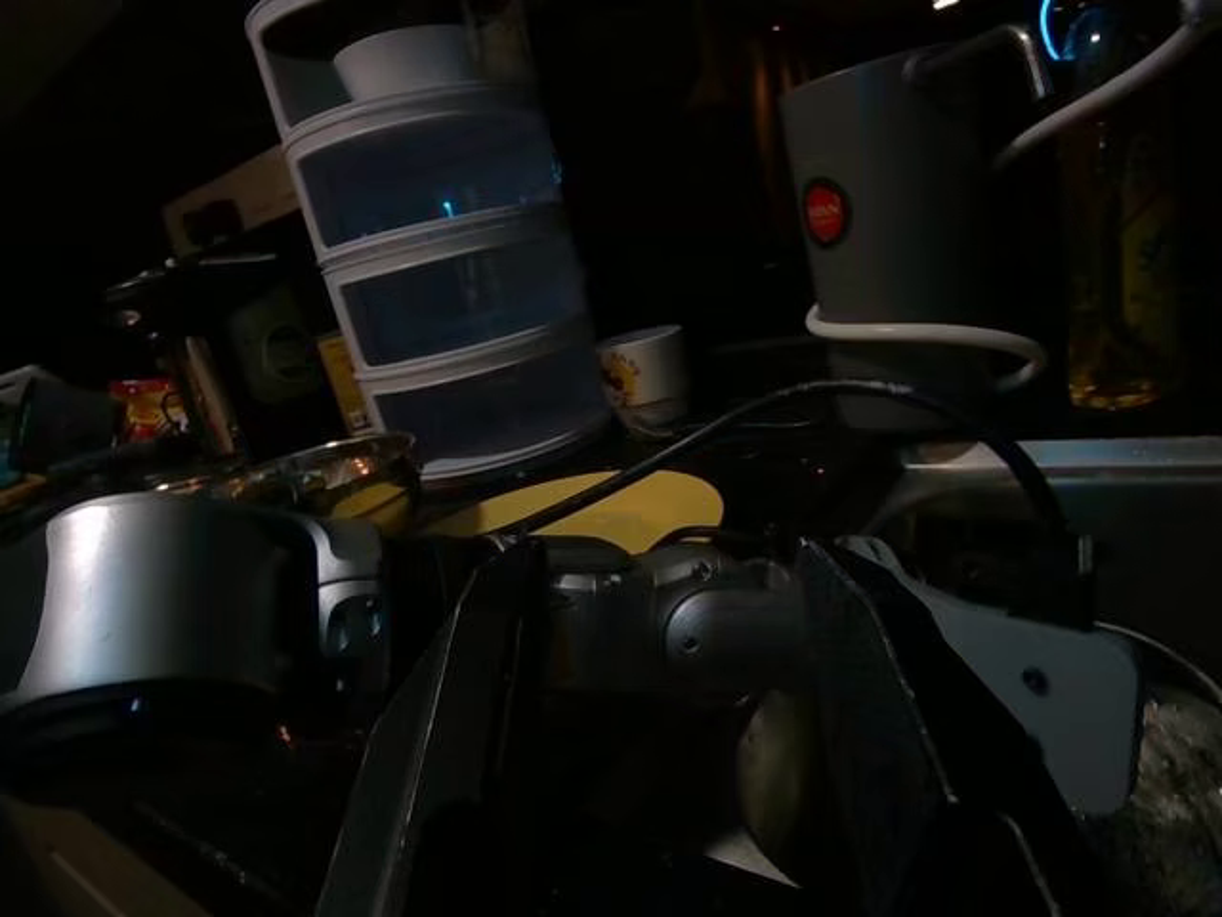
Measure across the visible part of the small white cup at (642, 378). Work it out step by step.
True size: about 7.6 cm
Edge pixels: (604, 385), (685, 371)
Size in pixels = sqrt((685 - 604)^2 + (385 - 371)^2) = 82 px
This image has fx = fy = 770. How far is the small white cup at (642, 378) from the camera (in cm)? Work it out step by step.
Distance = focal length * true size / size in pixels = 770 * 7.6 / 82 = 71.4 cm
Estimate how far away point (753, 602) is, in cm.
24.8
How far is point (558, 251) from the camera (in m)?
0.710
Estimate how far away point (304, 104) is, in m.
0.641
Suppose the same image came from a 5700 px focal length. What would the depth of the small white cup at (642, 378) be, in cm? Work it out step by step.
Distance = focal length * true size / size in pixels = 5700 * 7.6 / 82 = 528.3 cm
